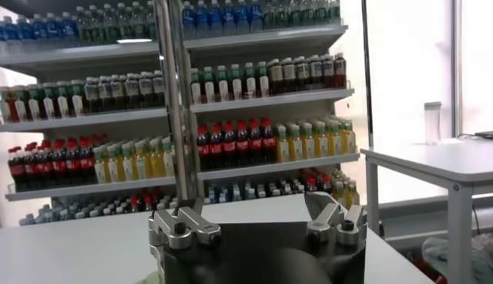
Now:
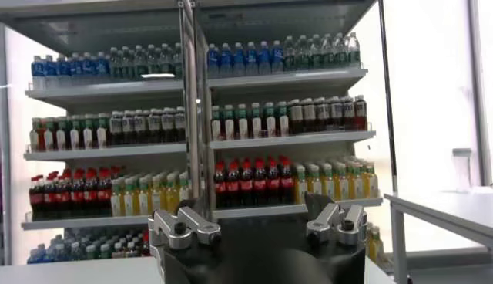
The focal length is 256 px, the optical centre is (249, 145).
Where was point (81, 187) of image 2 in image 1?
[62, 157]
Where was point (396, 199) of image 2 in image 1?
[372, 153]
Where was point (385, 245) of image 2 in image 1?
[361, 198]
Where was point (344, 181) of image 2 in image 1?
[324, 139]
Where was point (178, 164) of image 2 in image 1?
[160, 129]
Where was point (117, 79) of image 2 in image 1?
[87, 43]
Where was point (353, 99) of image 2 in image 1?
[333, 57]
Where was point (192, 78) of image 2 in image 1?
[168, 41]
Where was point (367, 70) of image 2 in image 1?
[347, 27]
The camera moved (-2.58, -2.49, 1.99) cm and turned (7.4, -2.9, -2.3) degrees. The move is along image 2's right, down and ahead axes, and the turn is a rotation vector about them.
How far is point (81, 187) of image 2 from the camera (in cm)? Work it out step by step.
In image 1: (62, 157)
Lens distortion: small
Corrected for the turn = (62, 157) rotated by (-7.4, 2.9, 2.3) degrees = (78, 182)
Shift in y = 182 - 187 = -5 px, too small to triangulate
Estimated depth ≈ 131.4 cm
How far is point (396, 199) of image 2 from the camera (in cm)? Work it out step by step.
In image 1: (372, 153)
Lens distortion: small
Corrected for the turn = (372, 153) rotated by (-7.4, 2.9, 2.3) degrees = (389, 193)
Shift in x = 389 - 396 = -7 px, too small to triangulate
Estimated depth ≈ 107.9 cm
